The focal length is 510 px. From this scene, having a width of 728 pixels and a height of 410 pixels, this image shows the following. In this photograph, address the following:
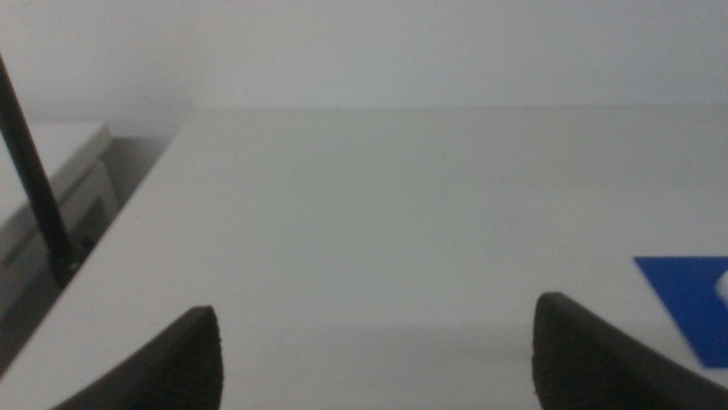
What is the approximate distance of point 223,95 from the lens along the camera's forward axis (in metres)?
0.633

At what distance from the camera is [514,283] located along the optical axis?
36.8cm

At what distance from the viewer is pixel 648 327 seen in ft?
1.079

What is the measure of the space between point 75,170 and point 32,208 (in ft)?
0.343

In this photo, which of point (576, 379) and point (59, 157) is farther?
point (59, 157)

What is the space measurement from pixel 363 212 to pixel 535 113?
0.324 m

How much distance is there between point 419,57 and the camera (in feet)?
2.002

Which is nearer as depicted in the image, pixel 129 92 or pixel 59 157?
pixel 59 157

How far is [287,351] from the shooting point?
0.316 m

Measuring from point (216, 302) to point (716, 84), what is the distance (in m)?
0.644

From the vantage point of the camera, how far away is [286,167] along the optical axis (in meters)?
0.525

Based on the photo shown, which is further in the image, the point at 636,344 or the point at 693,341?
the point at 693,341

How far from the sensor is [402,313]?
13.51 inches

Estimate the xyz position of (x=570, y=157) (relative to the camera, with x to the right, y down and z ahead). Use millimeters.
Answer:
(218, -50, 545)

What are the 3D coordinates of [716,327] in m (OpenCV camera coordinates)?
(0.224, 0.078, 0.328)

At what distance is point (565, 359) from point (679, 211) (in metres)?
0.425

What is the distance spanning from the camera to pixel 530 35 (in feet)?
1.969
